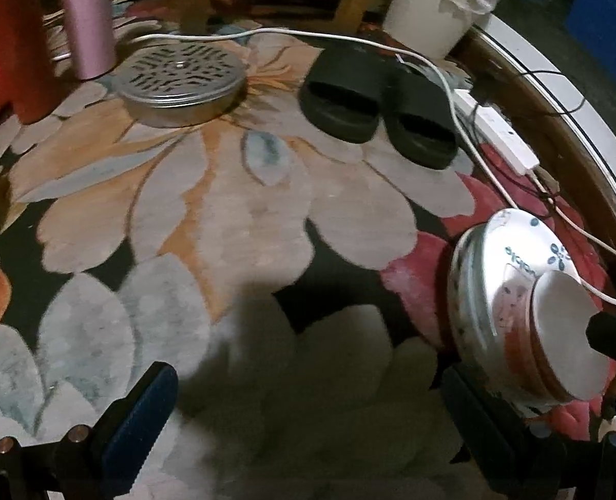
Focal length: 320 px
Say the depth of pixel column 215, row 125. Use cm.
Approx. 29.4 cm.
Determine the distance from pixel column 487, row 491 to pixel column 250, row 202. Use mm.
Approx. 332 mm.
